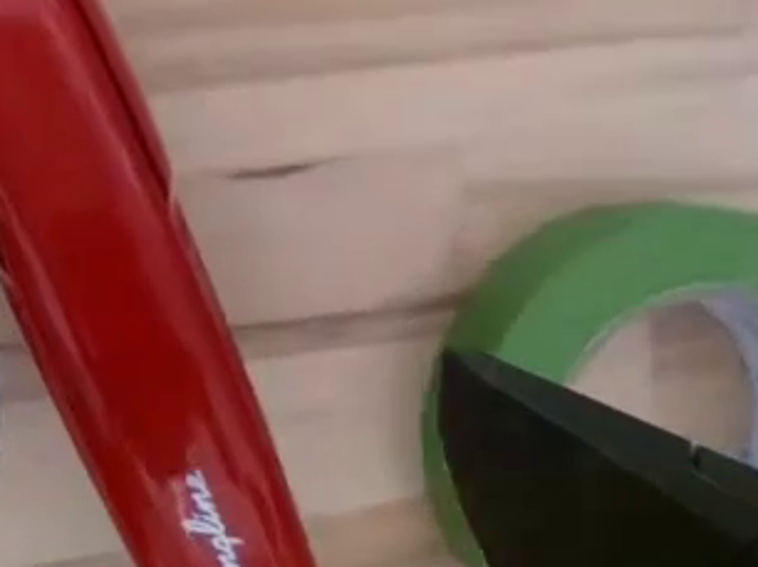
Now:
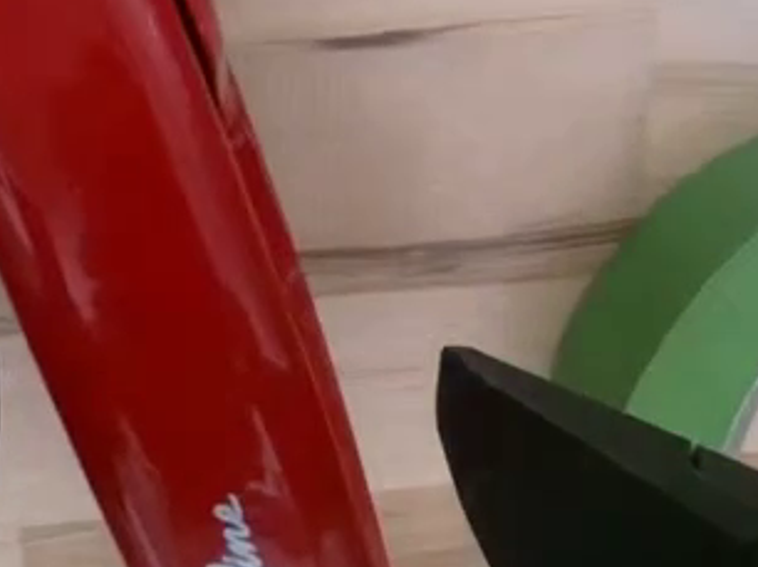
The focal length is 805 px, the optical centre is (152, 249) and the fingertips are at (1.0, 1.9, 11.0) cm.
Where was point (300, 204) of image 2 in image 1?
[228, 288]
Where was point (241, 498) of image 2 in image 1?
[204, 471]
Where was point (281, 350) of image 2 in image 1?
[224, 378]
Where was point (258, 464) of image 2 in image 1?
[215, 447]
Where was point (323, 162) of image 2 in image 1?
[242, 258]
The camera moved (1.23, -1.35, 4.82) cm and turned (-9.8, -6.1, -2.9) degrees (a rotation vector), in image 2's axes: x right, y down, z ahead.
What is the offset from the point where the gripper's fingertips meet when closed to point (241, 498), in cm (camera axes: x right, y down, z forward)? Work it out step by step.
Same point in image 1: (204, 471)
Lens distortion: small
Without the rotation = (204, 471) rotated by (9.8, 6.1, 2.9) degrees = (280, 334)
Disparity in y = 334 − 498 = -164 px
Pixels from centre = 334 − 249 = 85 px
Depth = (focal length × move down − pixels from centre × move ahead) ÷ disparity = (805 × (-1.35) − 85 × 4.82) ÷ (-164) = (-1086.75 − 409.7) ÷ (-164) = -1496.45 ÷ (-164) = 9.1 cm
Right of the camera = (x − centre x) × depth ÷ focal length = (241 − 152) × 9.1 ÷ 805 = 1.0 cm
Down from the camera = (y − centre y) × depth ÷ focal length = (498 − 249) × 9.1 ÷ 805 = 2.8 cm
From the fingertips = (right, down, depth) − fingertips = (1.0, 2.8, 9.1) − (1.0, 1.9, 11.0) = (0.0, 0.9, -1.9) cm
Is that point where the fingertips would close? yes
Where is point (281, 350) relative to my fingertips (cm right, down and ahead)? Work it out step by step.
Same point in image 1: (224, 378)
Lens distortion: small
Without the rotation = (224, 378) rotated by (9.8, 6.1, 2.9) degrees = (307, 246)
Disparity in y = 246 − 350 = -104 px
Pixels from centre = 246 − 249 = -3 px
Depth = (focal length × move down − pixels from centre × move ahead) ÷ disparity = (805 × (-1.35) − (-3) × 4.82) ÷ (-104) = (-1086.75 − (-14.46)) ÷ (-104) = -1072.29 ÷ (-104) = 10.3 cm
Right of the camera = (x − centre x) × depth ÷ focal length = (281 − 152) × 10.3 ÷ 805 = 1.7 cm
Down from the camera = (y − centre y) × depth ÷ focal length = (350 − 249) × 10.3 ÷ 805 = 1.3 cm
From the fingertips = (right, down, depth) − fingertips = (1.7, 1.3, 10.3) − (1.0, 1.9, 11.0) = (0.7, -0.6, -0.7) cm
Is that point where the fingertips would close? yes
